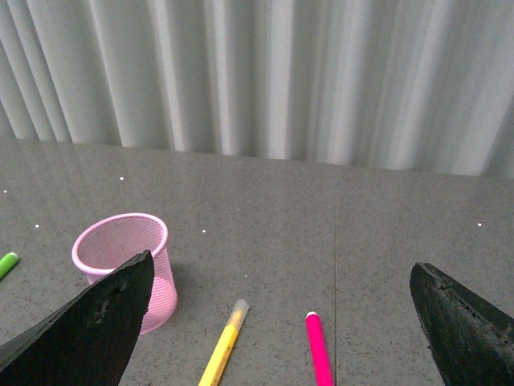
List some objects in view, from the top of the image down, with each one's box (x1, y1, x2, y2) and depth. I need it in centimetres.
1. gray curtain: [0, 0, 514, 178], 58.3 cm
2. pink cup: [72, 213, 177, 335], 34.2 cm
3. green marker: [0, 253, 19, 280], 40.6 cm
4. yellow marker: [198, 299, 249, 386], 28.5 cm
5. pink marker: [305, 312, 333, 386], 28.8 cm

